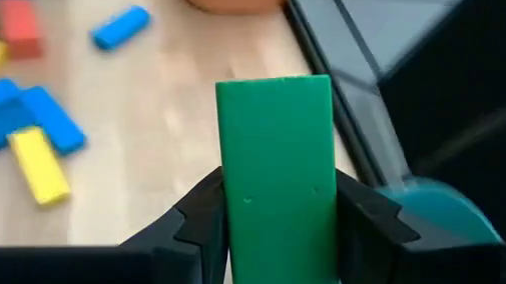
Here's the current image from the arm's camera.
Q: Which way would a fan aimed from the green block located at [276, 111] at the yellow block located at [37, 160] push the air, right or left as seen by the camera?
[A] right
[B] left
A: [B] left
Q: To blur out the red block located at [17, 17] for privacy, which half of the image should I blur, left or right?
[A] right
[B] left
A: [B] left
Q: Pushed sideways the short way to the frame's border, which border does the red block located at [17, 17] hit, right or left?
[A] left
[B] right
A: [A] left
Q: If y coordinates were measured upward from the bottom edge of the photo, which of the green block located at [276, 111] or the red block located at [17, 17] would have the larger y?
[A] the red block
[B] the green block
A: [A] the red block
Q: Suppose a caption reads 'the green block located at [276, 111] appears on the right side of the yellow block located at [37, 160]'. Is the caption correct?
[A] yes
[B] no
A: [A] yes
